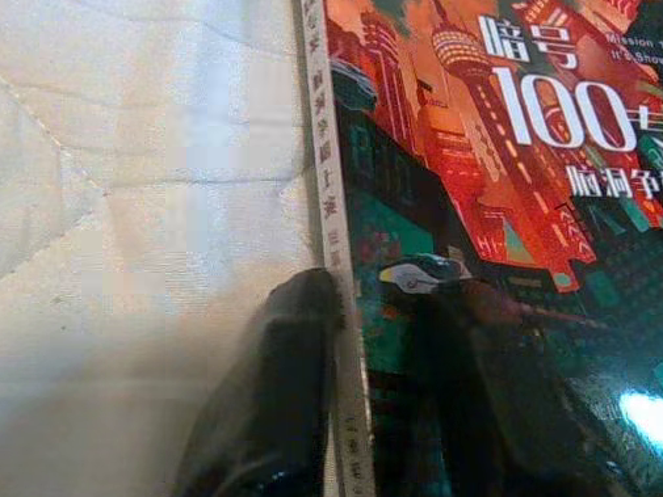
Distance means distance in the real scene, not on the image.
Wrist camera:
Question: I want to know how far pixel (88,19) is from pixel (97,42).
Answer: 6 millimeters

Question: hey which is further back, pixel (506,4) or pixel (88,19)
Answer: Looks like pixel (506,4).

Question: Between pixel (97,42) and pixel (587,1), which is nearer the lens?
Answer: I'd say pixel (97,42).

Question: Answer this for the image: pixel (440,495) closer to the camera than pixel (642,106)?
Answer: Yes.

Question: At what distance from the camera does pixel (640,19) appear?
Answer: Looks like 160 millimeters.

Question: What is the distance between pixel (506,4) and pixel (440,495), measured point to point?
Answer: About 124 millimeters.

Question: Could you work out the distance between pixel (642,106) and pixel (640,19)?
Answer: My estimate is 35 millimeters.

